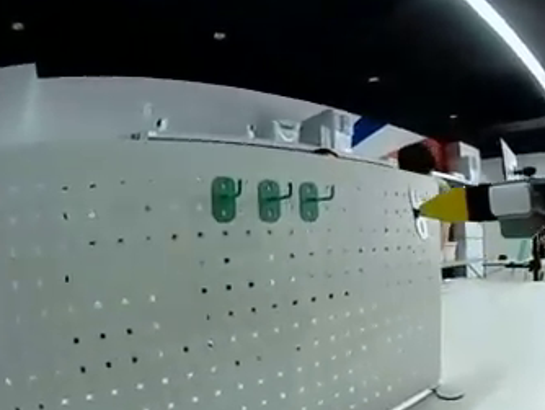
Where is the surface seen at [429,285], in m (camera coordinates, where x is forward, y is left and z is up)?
(0.495, -0.248, -0.122)

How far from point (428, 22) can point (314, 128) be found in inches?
54.90

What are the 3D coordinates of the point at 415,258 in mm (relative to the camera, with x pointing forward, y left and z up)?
(481, -213, -77)

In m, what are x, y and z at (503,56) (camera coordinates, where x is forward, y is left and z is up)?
(2.691, -2.126, 1.658)

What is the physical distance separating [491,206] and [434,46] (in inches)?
126.61

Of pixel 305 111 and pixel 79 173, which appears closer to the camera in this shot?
pixel 79 173

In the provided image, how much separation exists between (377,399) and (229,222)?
323mm

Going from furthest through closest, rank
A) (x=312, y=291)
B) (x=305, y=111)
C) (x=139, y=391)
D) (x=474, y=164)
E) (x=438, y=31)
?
(x=474, y=164), (x=305, y=111), (x=438, y=31), (x=312, y=291), (x=139, y=391)

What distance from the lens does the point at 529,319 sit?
82.6cm

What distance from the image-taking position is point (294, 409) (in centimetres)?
34.3

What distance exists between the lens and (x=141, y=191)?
0.975 ft

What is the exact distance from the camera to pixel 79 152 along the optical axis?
0.891ft

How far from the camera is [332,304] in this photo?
390mm

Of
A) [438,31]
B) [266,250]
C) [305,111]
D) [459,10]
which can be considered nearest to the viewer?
[266,250]

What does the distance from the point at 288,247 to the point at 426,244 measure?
0.851 ft

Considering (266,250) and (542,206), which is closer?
(542,206)

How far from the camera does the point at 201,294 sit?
1.029 feet

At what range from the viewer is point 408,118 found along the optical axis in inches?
162.85

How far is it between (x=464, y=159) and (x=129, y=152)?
15.413 ft

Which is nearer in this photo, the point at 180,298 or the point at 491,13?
the point at 180,298

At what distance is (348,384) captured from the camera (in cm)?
38.8

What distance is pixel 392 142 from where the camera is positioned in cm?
432.1

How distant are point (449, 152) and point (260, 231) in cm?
474.4
